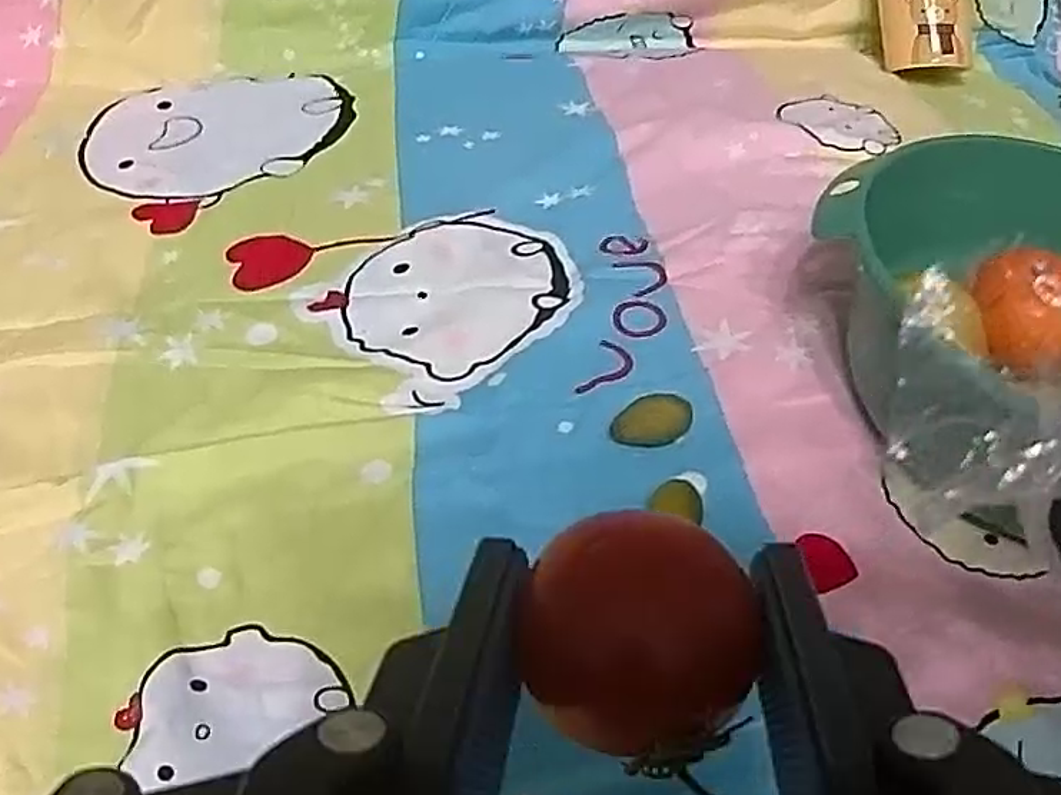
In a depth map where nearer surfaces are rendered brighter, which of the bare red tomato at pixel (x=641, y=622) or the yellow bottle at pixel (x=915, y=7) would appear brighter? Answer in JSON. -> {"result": "the bare red tomato"}
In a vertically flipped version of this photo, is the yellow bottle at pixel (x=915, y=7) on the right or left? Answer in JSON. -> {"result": "right"}
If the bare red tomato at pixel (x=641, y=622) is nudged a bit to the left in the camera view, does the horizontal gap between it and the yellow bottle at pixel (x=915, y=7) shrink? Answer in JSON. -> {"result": "no"}
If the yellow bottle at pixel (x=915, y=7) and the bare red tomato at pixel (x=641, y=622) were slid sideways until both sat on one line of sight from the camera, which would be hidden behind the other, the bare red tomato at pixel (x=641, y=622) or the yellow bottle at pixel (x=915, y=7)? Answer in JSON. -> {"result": "the yellow bottle"}
